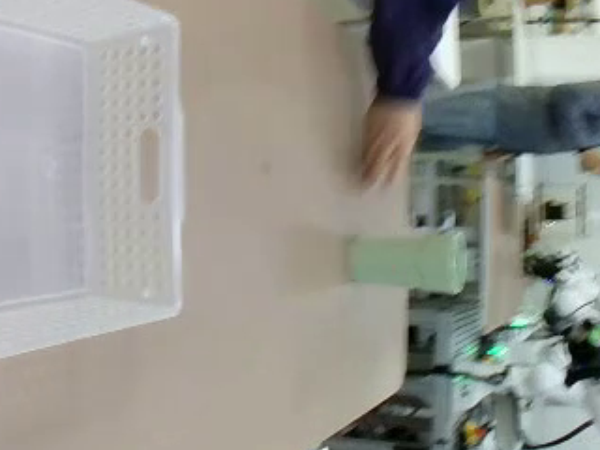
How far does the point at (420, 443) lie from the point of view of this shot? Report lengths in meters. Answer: 2.614 m.
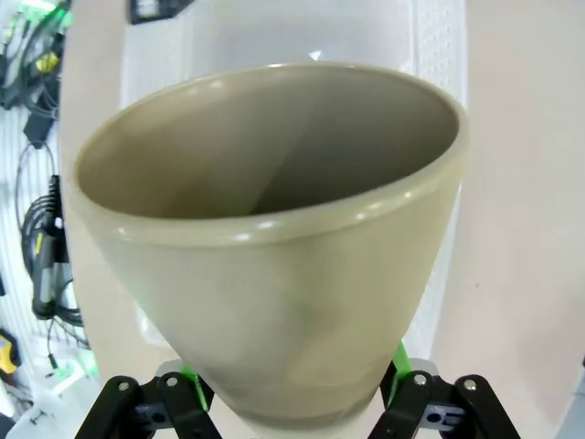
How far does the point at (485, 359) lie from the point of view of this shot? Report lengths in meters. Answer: 0.276 m.
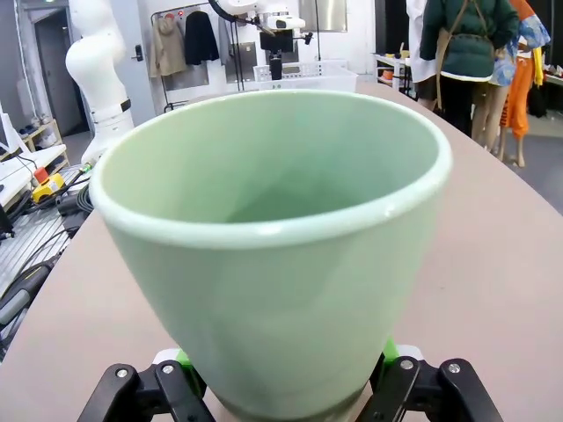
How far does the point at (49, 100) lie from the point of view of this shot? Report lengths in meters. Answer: 3.562 m.
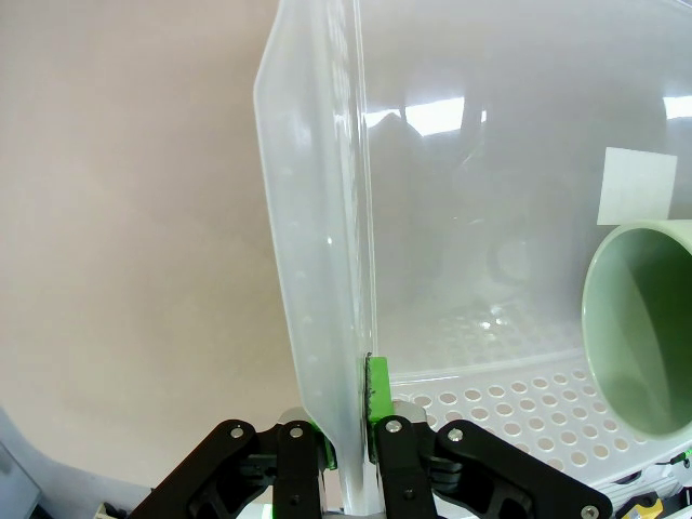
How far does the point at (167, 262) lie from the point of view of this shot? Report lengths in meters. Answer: 0.191 m.
